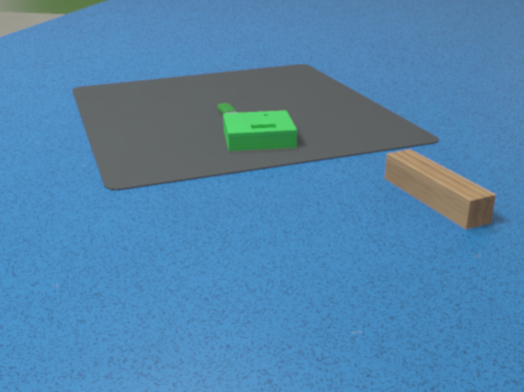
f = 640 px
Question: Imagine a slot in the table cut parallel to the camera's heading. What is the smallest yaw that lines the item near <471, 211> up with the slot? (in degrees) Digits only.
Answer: 26

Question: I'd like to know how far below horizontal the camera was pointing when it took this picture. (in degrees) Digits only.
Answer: 26

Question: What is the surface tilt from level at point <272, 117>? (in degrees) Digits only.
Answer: 0

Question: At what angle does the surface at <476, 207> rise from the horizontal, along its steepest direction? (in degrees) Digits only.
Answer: 90

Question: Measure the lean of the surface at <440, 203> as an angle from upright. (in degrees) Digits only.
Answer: 0

